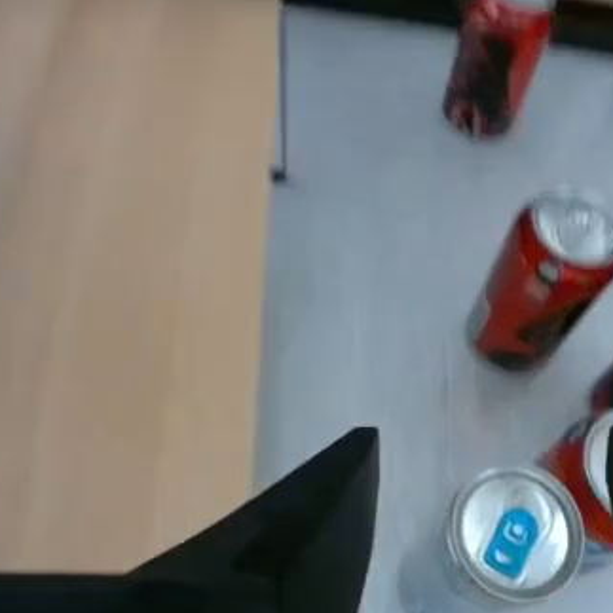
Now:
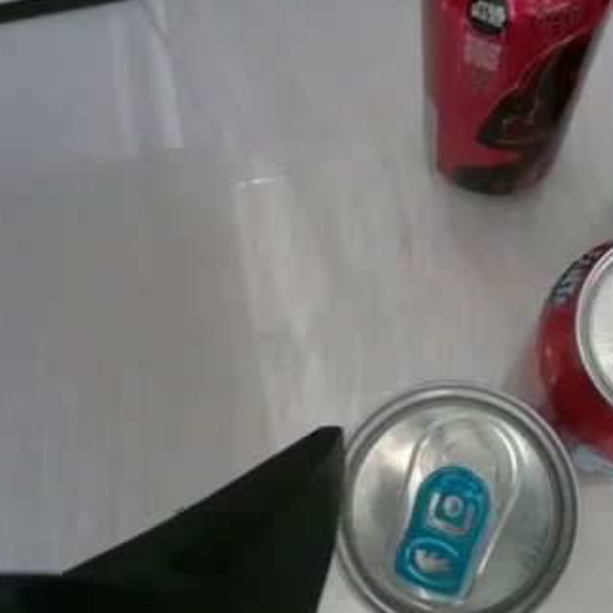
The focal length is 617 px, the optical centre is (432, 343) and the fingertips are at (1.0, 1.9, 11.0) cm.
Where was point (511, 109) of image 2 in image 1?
[542, 324]
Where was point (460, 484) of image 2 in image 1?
[523, 519]
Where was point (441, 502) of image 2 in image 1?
[512, 526]
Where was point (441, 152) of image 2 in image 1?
[484, 337]
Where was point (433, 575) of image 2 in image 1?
[502, 565]
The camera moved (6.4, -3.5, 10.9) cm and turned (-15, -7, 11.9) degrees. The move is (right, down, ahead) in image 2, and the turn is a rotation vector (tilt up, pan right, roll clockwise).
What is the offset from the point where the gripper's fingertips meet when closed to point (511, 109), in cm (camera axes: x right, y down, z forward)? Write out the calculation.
Match in image 1: (542, 324)
Lens distortion: small
Corrected for the turn = (542, 324) rotated by (15, 7, -11.9) degrees = (605, 122)
Disparity in x = 605 - 511 = 94 px
Pixels from centre = 605 - 432 = 173 px
Depth = (focal length * move right - pixels from centre * move ahead) / disparity = (617 * 6.4 - 173 * 10.9) / 94 = (3948.8 - 1885.7) / 94 = 2063.1 / 94 = 21.9 cm
Right of the camera = (x - centre x) * depth / focal length = (511 - 432) * 21.9 / 617 = 2.8 cm
Down from the camera = (y - centre y) * depth / focal length = (109 - 343) * 21.9 / 617 = -8.3 cm
From the fingertips = (right, down, depth) - fingertips = (2.8, -8.3, 21.9) - (1.0, 1.9, 11.0) = (1.8, -10.2, 10.9) cm
Between the fingers? no
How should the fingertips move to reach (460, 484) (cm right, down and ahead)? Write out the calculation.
Match in image 1: (523, 519)
Lens distortion: small
Corrected for the turn = (523, 519) rotated by (15, 7, -11.9) degrees = (615, 326)
Disparity in y = 326 - 484 = -158 px
Pixels from centre = 326 - 343 = -17 px
Depth = (focal length * move down - pixels from centre * move ahead) / disparity = (617 * (-3.5) - (-17) * 10.9) / (-158) = (-2159.5 - (-185.3)) / (-158) = -1974.2 / (-158) = 12.5 cm
Right of the camera = (x - centre x) * depth / focal length = (460 - 432) * 12.5 / 617 = 0.6 cm
Down from the camera = (y - centre y) * depth / focal length = (484 - 343) * 12.5 / 617 = 2.9 cm
From the fingertips = (right, down, depth) - fingertips = (0.6, 2.9, 12.5) - (1.0, 1.9, 11.0) = (-0.4, 1.0, 1.5) cm
Between the fingers? maybe
